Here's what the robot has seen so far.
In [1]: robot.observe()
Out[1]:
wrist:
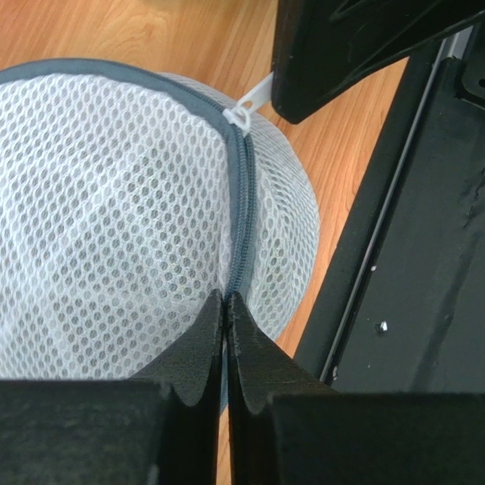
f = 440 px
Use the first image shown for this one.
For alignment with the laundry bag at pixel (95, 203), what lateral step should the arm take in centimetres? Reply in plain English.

The side offset from the fingertips to the laundry bag at pixel (95, 203) works out to 4.5 cm left.

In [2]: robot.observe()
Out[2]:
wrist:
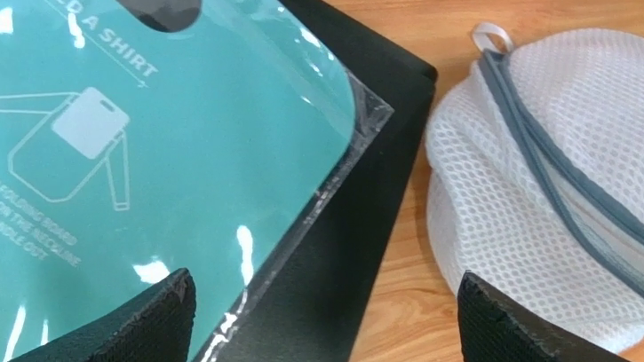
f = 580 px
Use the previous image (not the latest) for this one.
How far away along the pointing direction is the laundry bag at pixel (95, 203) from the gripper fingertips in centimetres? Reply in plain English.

The along-axis distance from the fingertips to the laundry bag at pixel (95, 203) works out to 2.5 cm.

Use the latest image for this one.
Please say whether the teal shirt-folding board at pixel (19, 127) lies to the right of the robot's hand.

Nope

